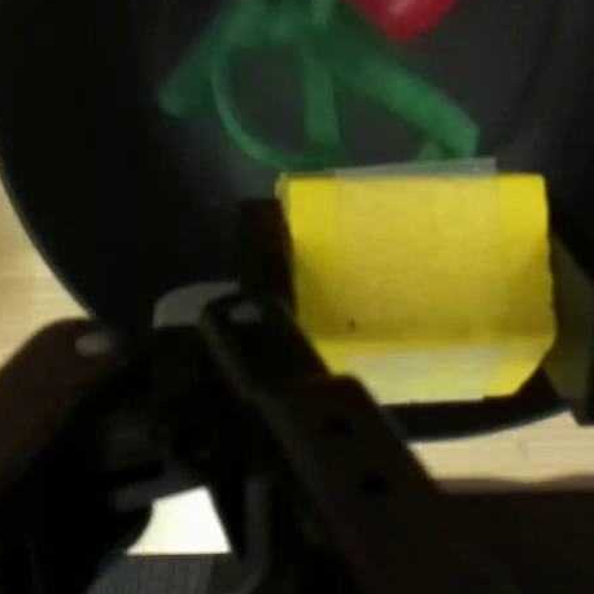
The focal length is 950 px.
Prompt: Tell me the distance from the camera to the yellow block. (Unit: millimetres)
Response: It's about 149 mm away.

Prompt: How much is the width of the yellow block? (Unit: millimetres)
Response: It measures about 41 mm.

